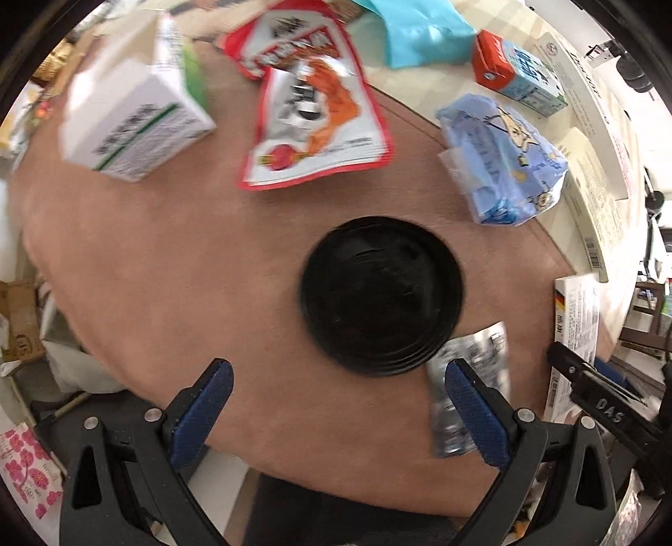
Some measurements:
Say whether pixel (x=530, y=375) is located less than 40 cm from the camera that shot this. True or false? true
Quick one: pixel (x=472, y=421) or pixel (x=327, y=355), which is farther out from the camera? pixel (x=327, y=355)
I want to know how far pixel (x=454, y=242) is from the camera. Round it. 16 cm
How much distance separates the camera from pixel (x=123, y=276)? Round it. 16 cm
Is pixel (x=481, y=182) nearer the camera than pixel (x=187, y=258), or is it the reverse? pixel (x=481, y=182)
